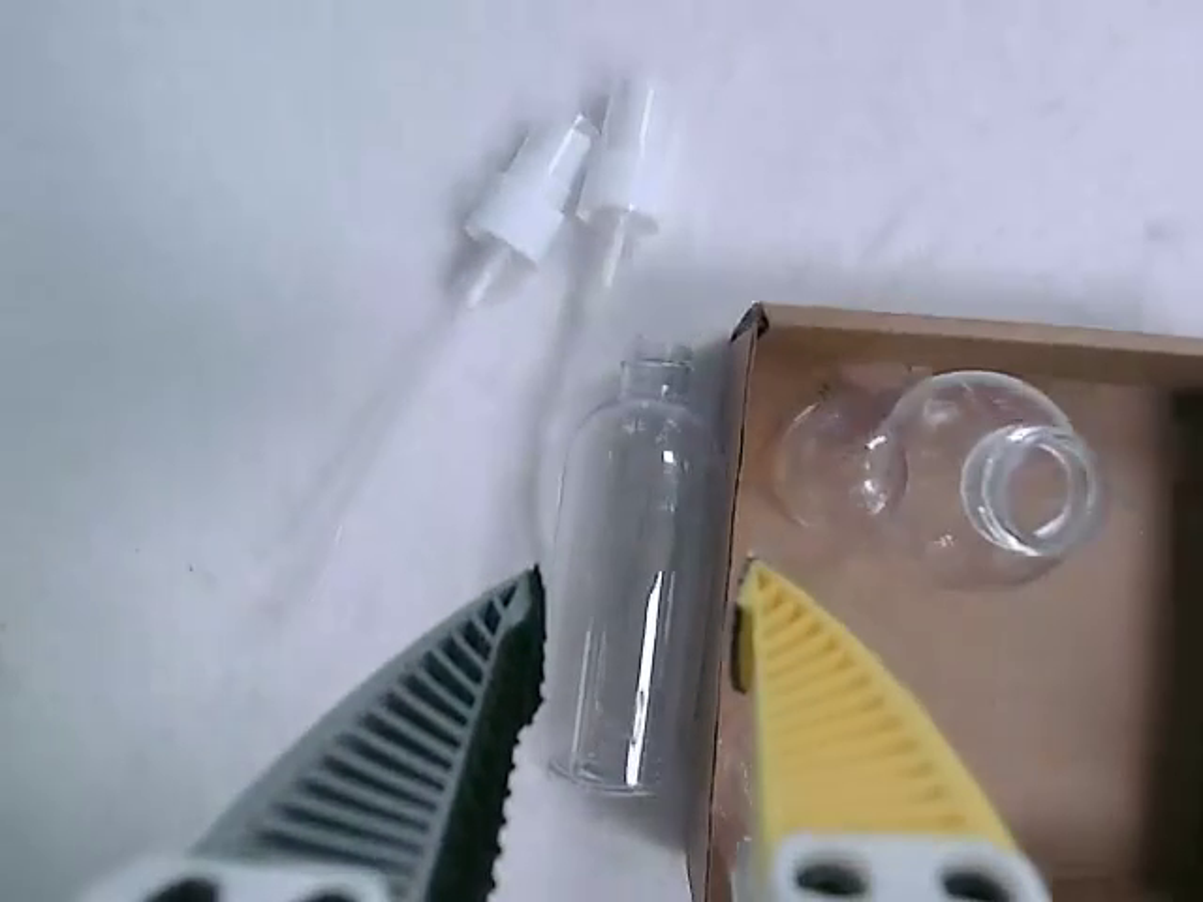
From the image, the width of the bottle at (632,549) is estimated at 5 cm.
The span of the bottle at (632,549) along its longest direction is 13 cm.
